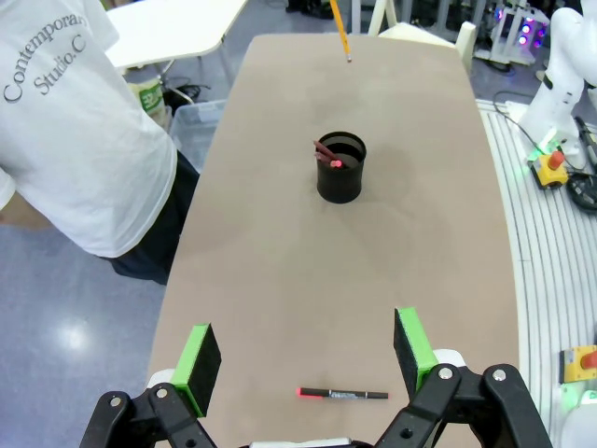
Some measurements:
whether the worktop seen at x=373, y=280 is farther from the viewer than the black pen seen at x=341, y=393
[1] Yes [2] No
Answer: 1
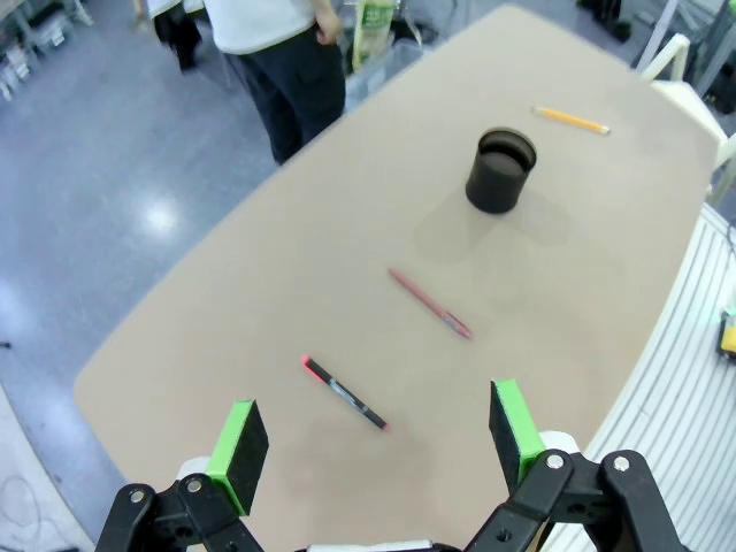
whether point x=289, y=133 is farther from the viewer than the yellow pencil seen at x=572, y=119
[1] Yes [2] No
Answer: 1
